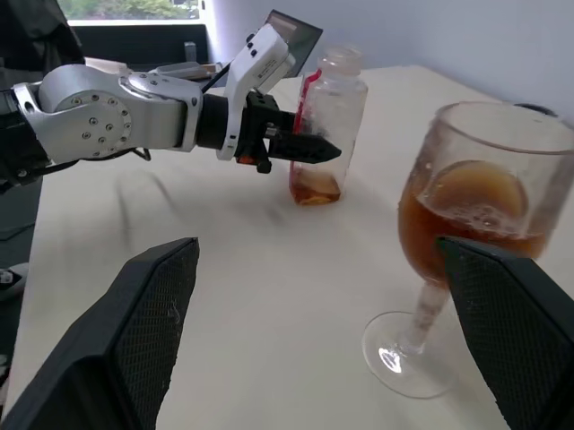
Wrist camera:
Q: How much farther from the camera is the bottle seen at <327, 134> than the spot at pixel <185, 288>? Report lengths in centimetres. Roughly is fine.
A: 26
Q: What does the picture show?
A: A robot arm holds a clear plastic bottle with a little brown liquid in it, while a stemmed glass of brown liquid stands near the dark gripper fingers in the foreground.
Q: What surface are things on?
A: They are on a smooth, white tabletop.
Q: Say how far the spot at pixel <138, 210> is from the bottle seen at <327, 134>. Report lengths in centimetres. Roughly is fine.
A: 21
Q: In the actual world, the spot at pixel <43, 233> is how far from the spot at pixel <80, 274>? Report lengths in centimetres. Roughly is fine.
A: 8
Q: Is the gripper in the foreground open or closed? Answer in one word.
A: Open
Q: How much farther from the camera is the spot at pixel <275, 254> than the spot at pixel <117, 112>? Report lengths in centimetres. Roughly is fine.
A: 5
